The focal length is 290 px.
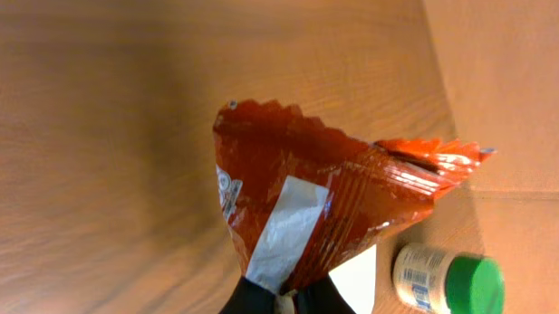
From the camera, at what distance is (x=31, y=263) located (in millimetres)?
171

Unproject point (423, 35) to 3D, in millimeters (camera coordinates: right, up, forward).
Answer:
(208, 175, 423)

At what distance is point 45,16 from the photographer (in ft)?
0.603

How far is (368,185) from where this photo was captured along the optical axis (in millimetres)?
64

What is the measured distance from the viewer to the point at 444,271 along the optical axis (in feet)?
0.954

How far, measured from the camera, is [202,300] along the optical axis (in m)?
0.223

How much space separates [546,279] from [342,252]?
527 mm

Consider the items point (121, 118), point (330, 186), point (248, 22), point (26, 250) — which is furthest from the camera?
point (248, 22)

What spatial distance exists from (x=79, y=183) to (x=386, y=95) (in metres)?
0.330

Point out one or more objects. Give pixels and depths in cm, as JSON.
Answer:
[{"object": "green-capped bottle", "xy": [448, 281], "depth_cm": 28.5}, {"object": "crinkled red snack bag", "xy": [326, 204], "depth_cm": 6.1}, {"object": "cardboard box", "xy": [507, 87], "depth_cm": 37.8}]

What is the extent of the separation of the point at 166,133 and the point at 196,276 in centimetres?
11.1

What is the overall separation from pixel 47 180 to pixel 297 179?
186 mm

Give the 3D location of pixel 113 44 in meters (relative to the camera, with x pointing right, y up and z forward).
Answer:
(-0.116, 0.079, 0.204)

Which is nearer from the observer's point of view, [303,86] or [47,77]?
[47,77]

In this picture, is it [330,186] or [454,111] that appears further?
[454,111]

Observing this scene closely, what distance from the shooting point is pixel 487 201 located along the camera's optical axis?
0.438 meters

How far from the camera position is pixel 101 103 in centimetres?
19.7

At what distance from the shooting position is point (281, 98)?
0.278m
